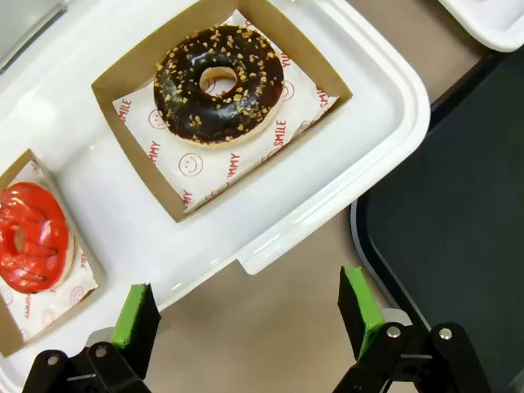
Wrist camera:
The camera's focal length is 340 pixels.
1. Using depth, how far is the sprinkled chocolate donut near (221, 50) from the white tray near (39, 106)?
18.8cm.
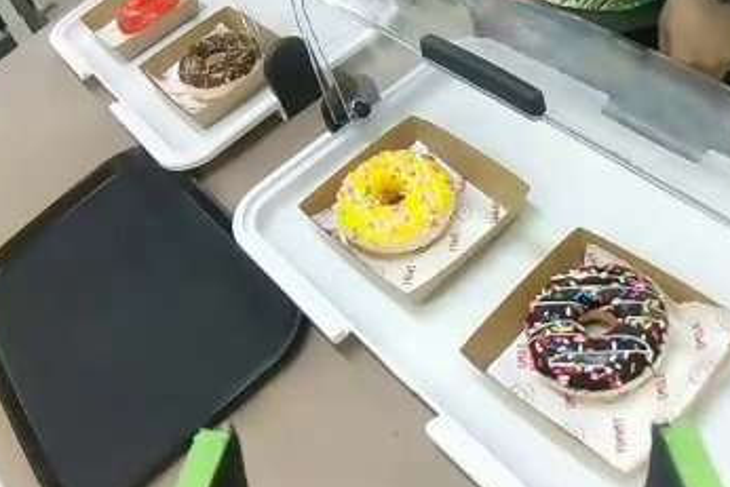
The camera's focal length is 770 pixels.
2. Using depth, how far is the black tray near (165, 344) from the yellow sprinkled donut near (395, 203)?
22.1cm.
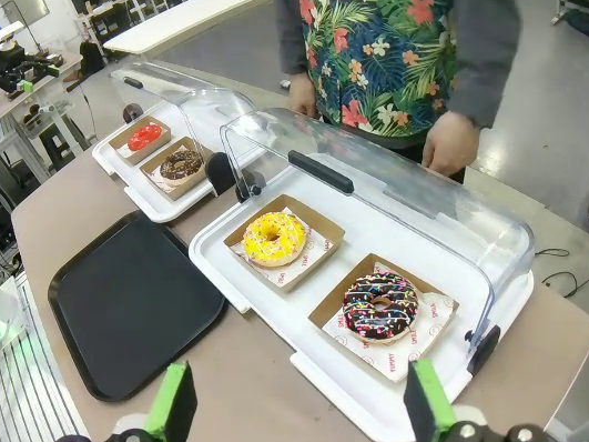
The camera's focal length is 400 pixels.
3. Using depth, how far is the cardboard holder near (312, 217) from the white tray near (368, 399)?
27.4cm.
